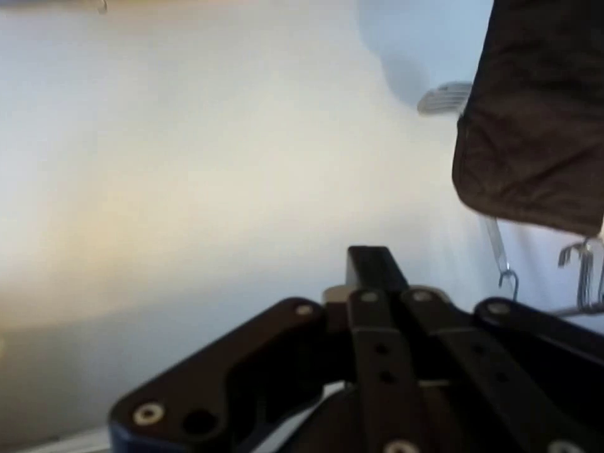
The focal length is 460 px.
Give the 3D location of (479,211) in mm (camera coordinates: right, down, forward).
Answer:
(178, -16, 473)

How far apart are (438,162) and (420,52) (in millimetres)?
212

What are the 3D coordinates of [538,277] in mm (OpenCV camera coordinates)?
(305, 66, 611)

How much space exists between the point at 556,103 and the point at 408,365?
0.43 metres

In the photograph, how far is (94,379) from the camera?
2.171ft

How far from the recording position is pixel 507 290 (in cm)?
65.3

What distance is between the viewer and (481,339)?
10.5 centimetres

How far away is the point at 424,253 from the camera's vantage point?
740 millimetres

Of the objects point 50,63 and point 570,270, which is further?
point 50,63

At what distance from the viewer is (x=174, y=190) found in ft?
2.46

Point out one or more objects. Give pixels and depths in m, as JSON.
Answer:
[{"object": "brown oven mitt", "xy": [552, 126], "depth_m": 0.437}, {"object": "pale wall", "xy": [254, 157], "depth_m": 0.772}]

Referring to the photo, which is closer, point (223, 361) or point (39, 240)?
point (223, 361)

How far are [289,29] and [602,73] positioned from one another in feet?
1.82

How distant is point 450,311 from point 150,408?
80mm

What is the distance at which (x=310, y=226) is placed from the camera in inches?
29.31

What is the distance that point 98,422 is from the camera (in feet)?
2.12

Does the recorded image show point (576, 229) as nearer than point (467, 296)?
Yes

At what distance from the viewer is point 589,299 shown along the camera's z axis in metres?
0.49
